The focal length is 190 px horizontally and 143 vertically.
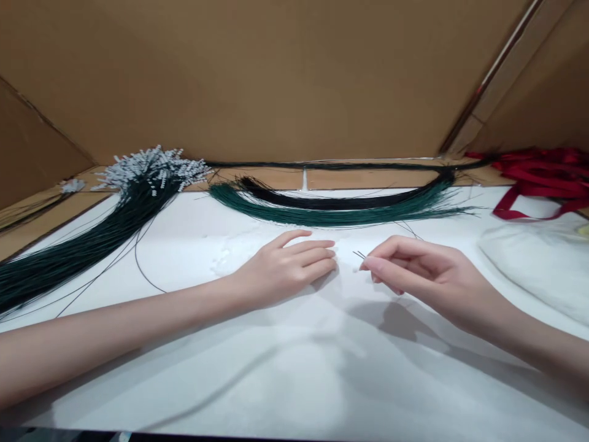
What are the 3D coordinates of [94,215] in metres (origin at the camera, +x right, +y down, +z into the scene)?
(-0.366, -0.012, 0.363)

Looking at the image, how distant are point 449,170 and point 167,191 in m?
0.603

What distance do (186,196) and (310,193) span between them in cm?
26.1

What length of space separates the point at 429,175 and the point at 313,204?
0.281 m

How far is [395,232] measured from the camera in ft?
0.947

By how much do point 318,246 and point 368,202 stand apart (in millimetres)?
193

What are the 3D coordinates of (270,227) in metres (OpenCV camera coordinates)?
(-0.039, 0.015, 0.320)

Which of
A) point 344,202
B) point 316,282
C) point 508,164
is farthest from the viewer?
point 508,164

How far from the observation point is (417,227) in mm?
294

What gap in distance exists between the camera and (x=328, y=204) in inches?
14.09

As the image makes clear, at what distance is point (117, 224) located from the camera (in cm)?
31.9

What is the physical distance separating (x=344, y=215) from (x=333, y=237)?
65 mm

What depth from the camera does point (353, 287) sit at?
227 millimetres

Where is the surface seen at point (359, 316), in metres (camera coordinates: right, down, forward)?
(0.068, 0.133, 0.198)

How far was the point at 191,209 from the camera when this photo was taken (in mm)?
377

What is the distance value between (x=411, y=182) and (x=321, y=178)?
189mm

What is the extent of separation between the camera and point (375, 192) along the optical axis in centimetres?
38.2

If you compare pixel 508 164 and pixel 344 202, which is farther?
pixel 508 164

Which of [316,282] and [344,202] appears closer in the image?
[316,282]

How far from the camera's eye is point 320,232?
0.984 feet

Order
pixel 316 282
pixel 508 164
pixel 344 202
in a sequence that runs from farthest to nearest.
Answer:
pixel 508 164 → pixel 344 202 → pixel 316 282

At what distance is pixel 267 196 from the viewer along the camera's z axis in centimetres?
39.0
